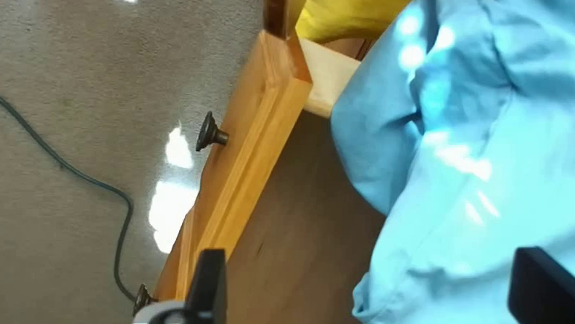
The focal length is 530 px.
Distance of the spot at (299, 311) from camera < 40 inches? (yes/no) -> Yes
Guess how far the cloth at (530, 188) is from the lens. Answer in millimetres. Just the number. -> 225
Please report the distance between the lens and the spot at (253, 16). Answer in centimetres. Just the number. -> 101.1
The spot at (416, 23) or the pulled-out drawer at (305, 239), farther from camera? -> pulled-out drawer at (305, 239)
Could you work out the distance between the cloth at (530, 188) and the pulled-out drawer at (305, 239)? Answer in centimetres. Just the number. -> 31.0
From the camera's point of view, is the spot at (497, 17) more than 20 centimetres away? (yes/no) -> Yes
